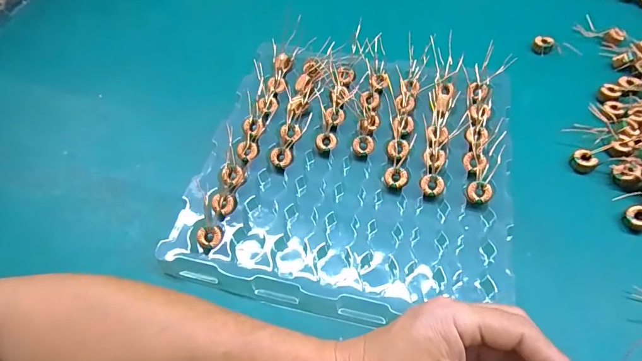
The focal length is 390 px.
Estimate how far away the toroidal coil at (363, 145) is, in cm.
38.5
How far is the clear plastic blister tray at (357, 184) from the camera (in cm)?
37.4
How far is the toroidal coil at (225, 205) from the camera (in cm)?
35.4
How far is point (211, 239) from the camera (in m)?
0.335
